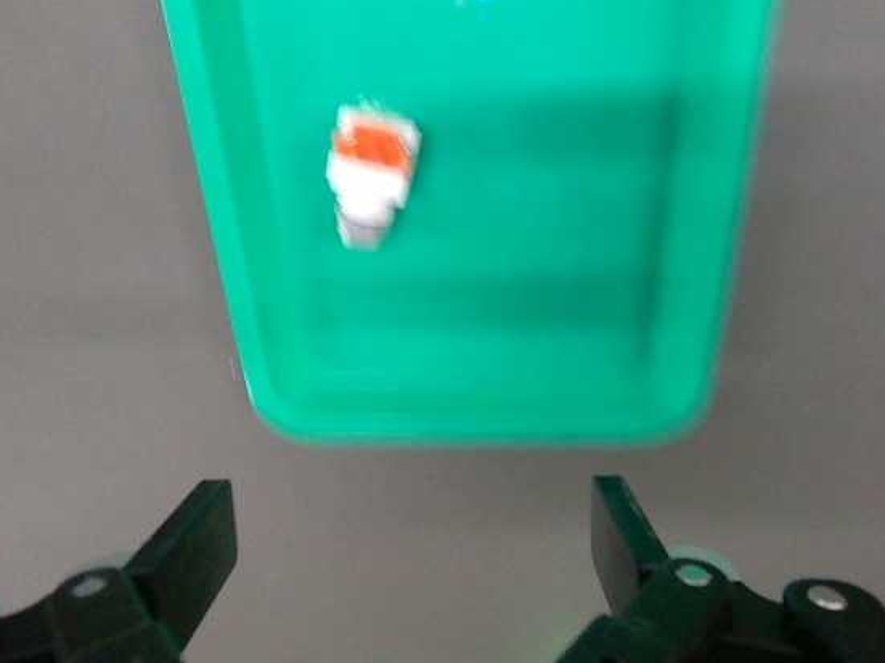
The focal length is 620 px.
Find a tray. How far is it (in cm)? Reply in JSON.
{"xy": [579, 214], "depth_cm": 33.5}
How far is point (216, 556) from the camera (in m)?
0.140
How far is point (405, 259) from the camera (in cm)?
35.1
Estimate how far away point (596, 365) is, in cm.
37.6
